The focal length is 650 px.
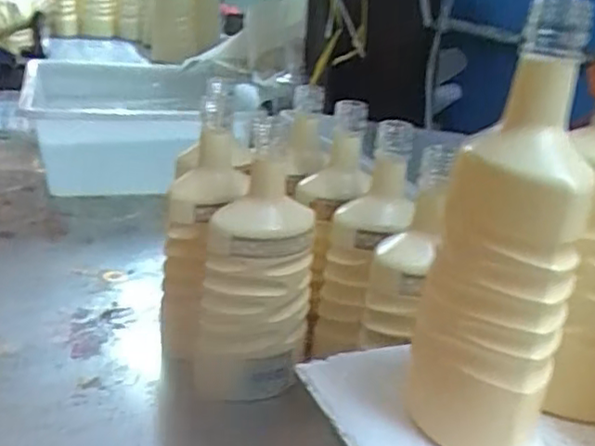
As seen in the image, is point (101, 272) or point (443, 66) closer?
point (101, 272)

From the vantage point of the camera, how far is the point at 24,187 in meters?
1.015

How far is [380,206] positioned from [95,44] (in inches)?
34.89

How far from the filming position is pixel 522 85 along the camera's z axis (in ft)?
1.107

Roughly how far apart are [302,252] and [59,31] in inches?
37.04

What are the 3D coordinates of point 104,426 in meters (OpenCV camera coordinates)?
(-0.166, 0.175, 0.564)

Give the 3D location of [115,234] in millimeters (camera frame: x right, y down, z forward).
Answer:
(-262, 16, 945)

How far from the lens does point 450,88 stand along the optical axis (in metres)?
1.179

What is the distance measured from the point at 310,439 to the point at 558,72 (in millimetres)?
377

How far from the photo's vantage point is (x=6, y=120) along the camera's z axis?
121.2 centimetres

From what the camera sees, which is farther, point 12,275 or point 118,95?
point 118,95

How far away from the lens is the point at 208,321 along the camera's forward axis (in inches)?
23.26

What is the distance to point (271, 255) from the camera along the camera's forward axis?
1.824ft

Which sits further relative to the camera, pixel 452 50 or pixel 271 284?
pixel 452 50

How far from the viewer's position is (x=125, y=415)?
579 mm

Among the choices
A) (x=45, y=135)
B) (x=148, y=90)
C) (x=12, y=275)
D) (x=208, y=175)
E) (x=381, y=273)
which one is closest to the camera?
(x=381, y=273)

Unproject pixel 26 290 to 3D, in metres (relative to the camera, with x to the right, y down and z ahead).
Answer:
(-0.314, 0.079, 0.762)

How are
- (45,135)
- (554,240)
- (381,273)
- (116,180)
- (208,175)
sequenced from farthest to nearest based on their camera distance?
(116,180) > (45,135) > (208,175) > (381,273) > (554,240)

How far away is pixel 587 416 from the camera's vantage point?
42.2cm

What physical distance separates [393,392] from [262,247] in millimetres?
180

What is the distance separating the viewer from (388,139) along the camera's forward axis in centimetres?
58.0

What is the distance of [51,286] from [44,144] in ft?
0.924

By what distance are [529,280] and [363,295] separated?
26.9 centimetres
